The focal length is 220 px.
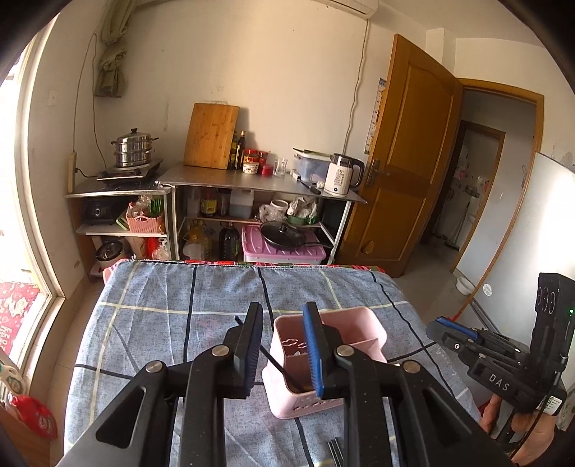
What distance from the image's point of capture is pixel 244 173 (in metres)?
1.35

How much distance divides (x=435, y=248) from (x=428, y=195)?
1908 mm

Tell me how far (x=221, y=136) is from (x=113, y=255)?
1076 millimetres

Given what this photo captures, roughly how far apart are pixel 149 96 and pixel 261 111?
2.690 feet

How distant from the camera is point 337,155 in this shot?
1.16m

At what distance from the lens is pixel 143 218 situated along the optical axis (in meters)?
1.04

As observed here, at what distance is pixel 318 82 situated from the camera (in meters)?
1.22

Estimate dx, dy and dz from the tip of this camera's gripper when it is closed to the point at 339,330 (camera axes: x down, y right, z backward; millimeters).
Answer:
(83, 82, -179)

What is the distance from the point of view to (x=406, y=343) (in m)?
0.42

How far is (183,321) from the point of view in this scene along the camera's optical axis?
1.246ft

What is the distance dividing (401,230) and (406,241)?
0.16 meters

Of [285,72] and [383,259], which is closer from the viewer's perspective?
[285,72]

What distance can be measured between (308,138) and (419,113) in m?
0.85

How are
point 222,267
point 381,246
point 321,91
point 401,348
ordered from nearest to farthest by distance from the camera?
point 401,348 < point 222,267 < point 321,91 < point 381,246

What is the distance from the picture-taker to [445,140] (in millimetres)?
1245

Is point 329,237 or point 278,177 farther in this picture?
point 329,237

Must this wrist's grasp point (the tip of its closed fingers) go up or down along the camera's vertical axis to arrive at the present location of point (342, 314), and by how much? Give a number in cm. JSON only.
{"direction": "down", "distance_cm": 5.6}

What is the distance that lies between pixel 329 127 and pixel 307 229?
2.634ft

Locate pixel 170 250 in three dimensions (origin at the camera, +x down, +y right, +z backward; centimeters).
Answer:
(-0.8, -68.6, -119.9)

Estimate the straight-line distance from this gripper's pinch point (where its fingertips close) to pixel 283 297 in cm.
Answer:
37.0

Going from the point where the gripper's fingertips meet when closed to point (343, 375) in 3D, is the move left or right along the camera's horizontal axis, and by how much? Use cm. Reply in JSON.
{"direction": "right", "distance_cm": 2.2}

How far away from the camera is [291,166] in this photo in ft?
5.06

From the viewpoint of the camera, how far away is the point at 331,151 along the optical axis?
60.46 inches

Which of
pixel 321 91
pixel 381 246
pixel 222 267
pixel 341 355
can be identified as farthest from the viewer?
pixel 381 246

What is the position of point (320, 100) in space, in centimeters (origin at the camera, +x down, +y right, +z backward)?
(-108.8, 25.2, -130.1)

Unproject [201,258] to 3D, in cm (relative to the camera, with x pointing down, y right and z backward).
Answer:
(4.9, -59.1, -149.6)

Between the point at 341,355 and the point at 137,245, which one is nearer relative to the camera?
the point at 341,355
